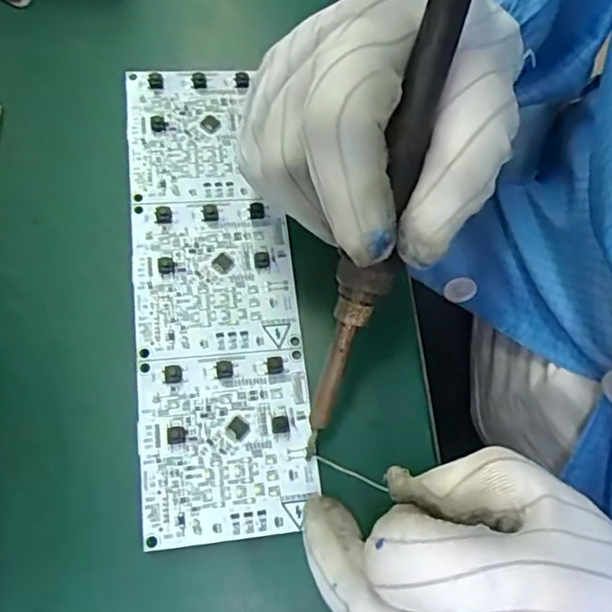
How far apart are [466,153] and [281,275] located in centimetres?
9.9

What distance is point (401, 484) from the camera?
0.659ft

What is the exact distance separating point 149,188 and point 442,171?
136 millimetres

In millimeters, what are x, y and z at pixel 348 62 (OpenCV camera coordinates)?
(12, -71, 178)

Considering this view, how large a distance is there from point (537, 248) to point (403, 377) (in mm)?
124

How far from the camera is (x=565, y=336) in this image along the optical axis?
0.304m

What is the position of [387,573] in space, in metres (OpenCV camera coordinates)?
(0.022, 0.073, 0.166)

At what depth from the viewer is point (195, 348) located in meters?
0.248

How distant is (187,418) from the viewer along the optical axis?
0.777 ft

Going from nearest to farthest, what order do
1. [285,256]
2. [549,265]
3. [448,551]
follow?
1. [448,551]
2. [285,256]
3. [549,265]

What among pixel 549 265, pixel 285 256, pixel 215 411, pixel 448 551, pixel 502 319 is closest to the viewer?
pixel 448 551

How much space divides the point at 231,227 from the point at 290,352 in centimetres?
6.2

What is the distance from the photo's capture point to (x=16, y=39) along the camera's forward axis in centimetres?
31.3

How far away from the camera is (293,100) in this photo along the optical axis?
194 mm

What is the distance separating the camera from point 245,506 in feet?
0.751

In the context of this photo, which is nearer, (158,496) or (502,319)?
(158,496)

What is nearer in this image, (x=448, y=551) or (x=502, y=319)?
(x=448, y=551)

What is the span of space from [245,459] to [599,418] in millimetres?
172

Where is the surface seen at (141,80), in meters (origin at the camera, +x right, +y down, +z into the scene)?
(-0.078, -0.107, 0.288)

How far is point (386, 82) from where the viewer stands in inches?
7.17

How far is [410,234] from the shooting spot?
0.199 m

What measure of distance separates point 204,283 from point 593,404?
191 mm

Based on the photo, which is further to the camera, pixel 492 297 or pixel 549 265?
pixel 492 297
